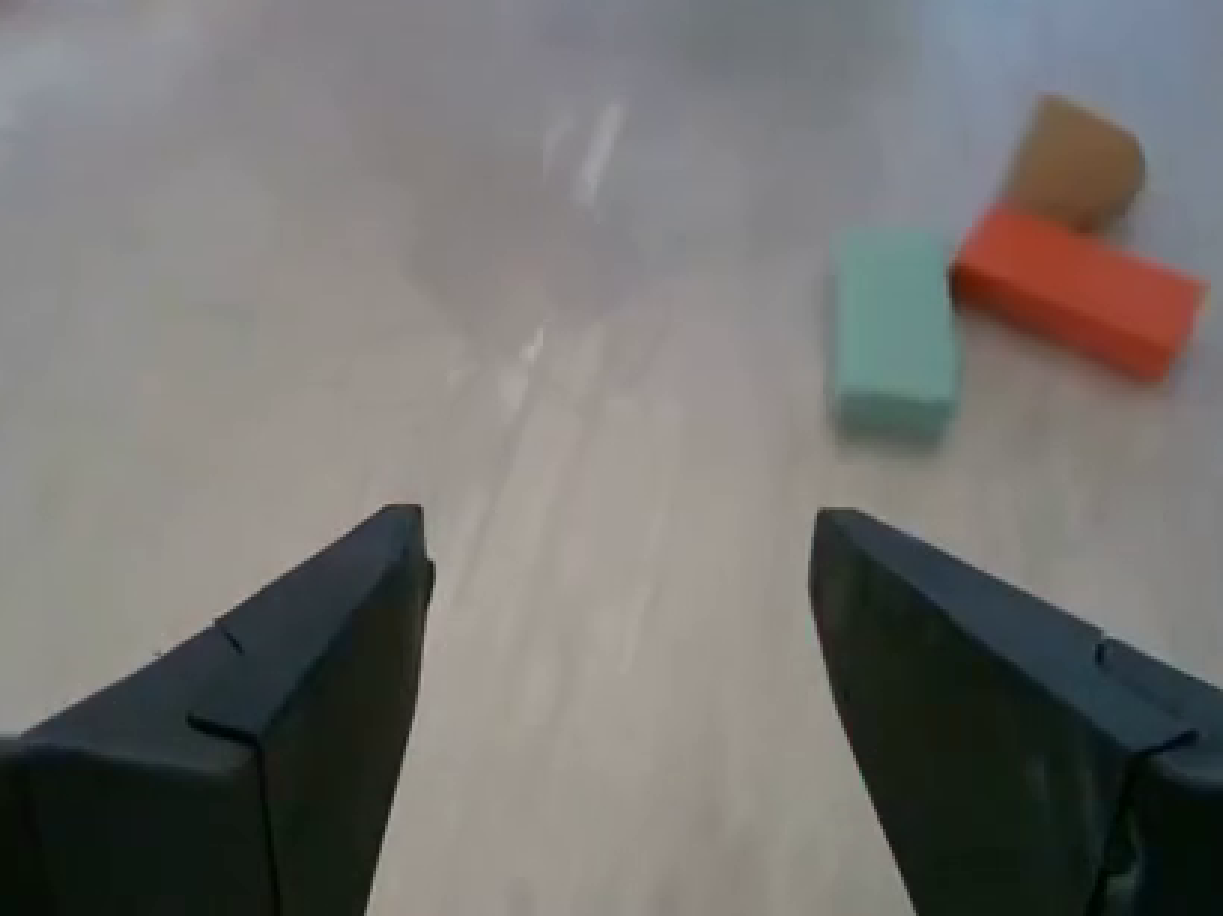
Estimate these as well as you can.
Should the tan block at column 1075, row 183 go down or up in the frame in order to reach the green block at column 896, row 347? Down.
Does the tan block at column 1075, row 183 have a width above 2 centimeters? True or false? True.
Is the green block at column 896, row 347 over 1.3 centimeters wide? True or false? True.
